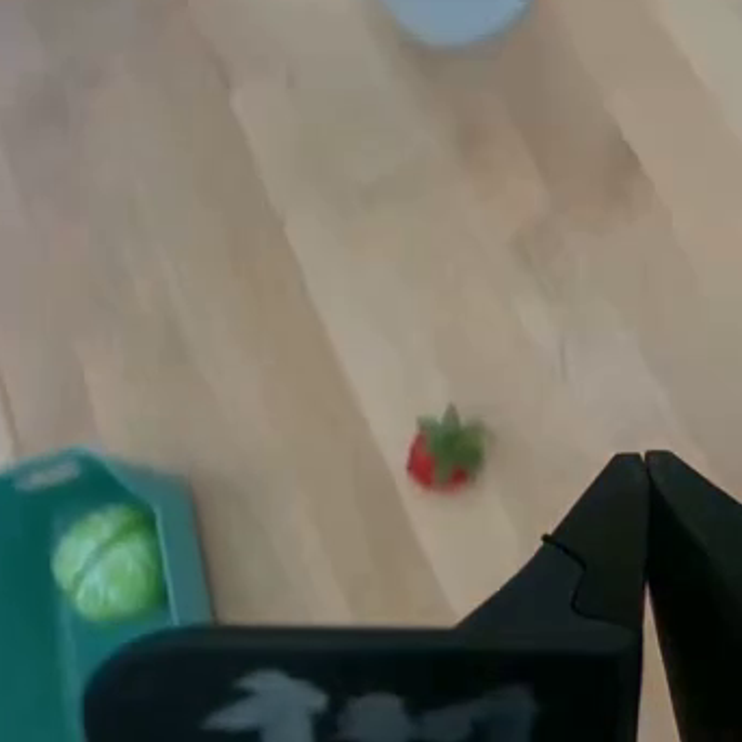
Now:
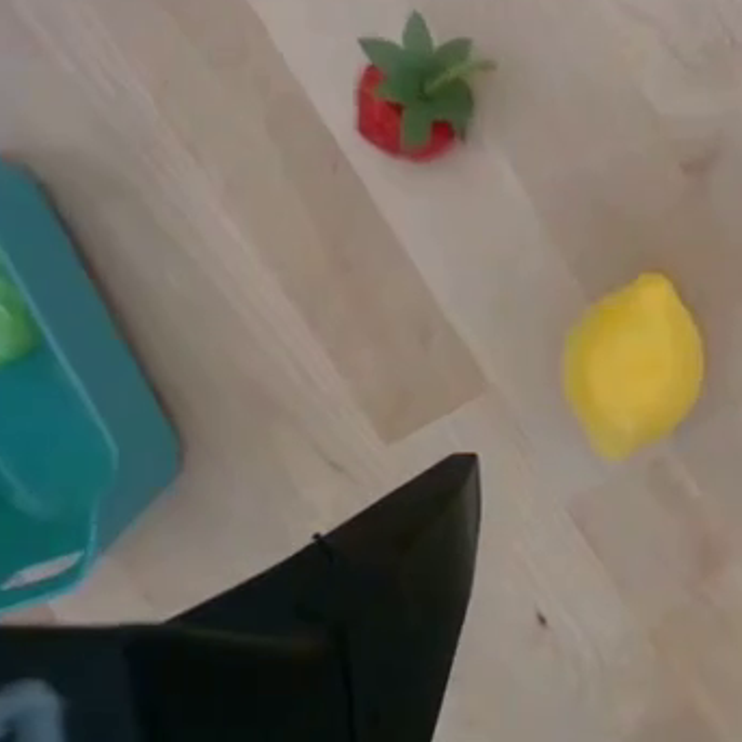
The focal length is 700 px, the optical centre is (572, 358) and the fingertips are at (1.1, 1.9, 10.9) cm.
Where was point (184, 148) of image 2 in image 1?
[293, 478]
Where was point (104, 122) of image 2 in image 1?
[244, 456]
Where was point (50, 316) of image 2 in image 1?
[175, 582]
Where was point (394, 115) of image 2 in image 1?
[431, 463]
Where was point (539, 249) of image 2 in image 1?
[515, 559]
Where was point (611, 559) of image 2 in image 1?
out of view
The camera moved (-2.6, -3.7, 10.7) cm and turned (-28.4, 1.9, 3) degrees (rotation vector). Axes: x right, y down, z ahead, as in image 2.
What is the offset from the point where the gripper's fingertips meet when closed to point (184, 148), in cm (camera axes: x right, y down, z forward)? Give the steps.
Same point in image 1: (293, 478)
Lens distortion: small
With the camera's turn undone = (293, 478) rotated by (28.4, -1.9, -3) degrees = (252, 137)
Parallax in x = 252 - 184 = 68 px
Pixels from centre = 252 - 572 = -320 px
Depth = (focal length × move right - pixels from centre × move ahead) / parallax = (700 × (-2.6) - (-320) × 10.7) / 68 = (-1820 - (-3424)) / 68 = 1604 / 68 = 23.6 cm
Right of the camera = (x - centre x) × depth / focal length = (184 - 572) × 23.6 / 700 = -13.1 cm
Down from the camera = (y - centre y) × depth / focal length = (148 - 358) × 23.6 / 700 = -7.1 cm
Offset = (right, down, depth) - fingertips = (-13.1, -7.1, 23.6) - (1.1, 1.9, 10.9) = (-14.2, -9.0, 12.7) cm
Would closing now pinch that exact spot? no
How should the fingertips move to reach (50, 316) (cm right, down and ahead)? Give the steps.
Same point in image 1: (175, 582)
Lens distortion: small
With the camera's turn undone = (175, 582) rotated by (28.4, -1.9, -3) degrees = (163, 248)
Parallax in x = 163 - 50 = 113 px
Pixels from centre = 163 - 572 = -409 px
Depth = (focal length × move right - pixels from centre × move ahead) / parallax = (700 × (-2.6) - (-409) × 10.7) / 113 = (-1820 - (-4376.3)) / 113 = 2556.3 / 113 = 22.6 cm
Right of the camera ≈ -17.0 cm
Down from the camera ≈ -1.4 cm
Offset = (right, down, depth) - fingertips = (-17.0, -1.4, 22.6) - (1.1, 1.9, 10.9) = (-18.1, -3.3, 11.7) cm
Would closing now pinch that exact spot? no
